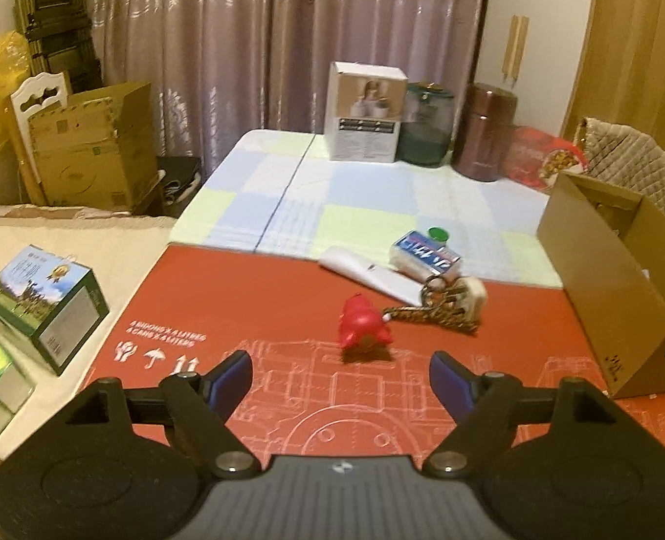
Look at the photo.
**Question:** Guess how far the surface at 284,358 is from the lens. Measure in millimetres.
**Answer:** About 351mm

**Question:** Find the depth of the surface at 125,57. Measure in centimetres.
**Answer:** About 135.2cm

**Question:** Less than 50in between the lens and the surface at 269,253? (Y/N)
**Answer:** Y

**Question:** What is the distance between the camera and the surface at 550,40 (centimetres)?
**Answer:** About 72.2cm

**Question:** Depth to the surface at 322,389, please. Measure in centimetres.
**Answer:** About 32.7cm

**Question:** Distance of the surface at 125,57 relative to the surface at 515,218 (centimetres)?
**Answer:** About 180.8cm

